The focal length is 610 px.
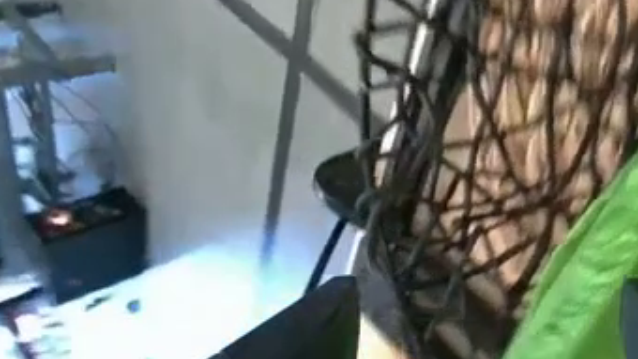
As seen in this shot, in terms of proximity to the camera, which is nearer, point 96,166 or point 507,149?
point 507,149

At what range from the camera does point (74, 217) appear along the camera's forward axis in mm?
3110

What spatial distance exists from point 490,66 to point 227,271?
7.586 feet

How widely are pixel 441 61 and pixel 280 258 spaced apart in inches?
73.05

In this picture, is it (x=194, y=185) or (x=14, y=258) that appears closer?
(x=194, y=185)

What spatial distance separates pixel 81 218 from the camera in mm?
3111

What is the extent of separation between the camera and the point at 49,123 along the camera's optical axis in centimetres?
299.8

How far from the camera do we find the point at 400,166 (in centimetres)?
36.6

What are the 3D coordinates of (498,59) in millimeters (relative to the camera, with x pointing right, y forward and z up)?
(85, 281, 57)

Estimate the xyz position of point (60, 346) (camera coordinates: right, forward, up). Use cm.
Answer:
(-143.9, 375.5, -95.5)

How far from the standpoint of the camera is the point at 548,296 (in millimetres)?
180

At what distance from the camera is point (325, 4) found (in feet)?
5.09

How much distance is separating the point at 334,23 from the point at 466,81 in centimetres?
128.2

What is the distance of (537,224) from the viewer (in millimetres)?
293

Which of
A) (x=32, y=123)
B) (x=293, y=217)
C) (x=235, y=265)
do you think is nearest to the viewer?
(x=293, y=217)

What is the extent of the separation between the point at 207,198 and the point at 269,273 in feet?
1.36

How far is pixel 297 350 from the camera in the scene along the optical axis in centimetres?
7.6

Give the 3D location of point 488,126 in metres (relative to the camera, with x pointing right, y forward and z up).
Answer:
(0.086, 0.300, 0.027)

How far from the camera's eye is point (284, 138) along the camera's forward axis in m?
1.88

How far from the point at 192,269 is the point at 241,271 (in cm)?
47.0

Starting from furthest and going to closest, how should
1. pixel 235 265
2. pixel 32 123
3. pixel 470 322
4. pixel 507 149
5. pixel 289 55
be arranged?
pixel 32 123, pixel 235 265, pixel 289 55, pixel 470 322, pixel 507 149

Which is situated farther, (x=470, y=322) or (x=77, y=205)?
(x=77, y=205)

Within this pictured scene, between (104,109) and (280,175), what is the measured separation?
4.462 feet
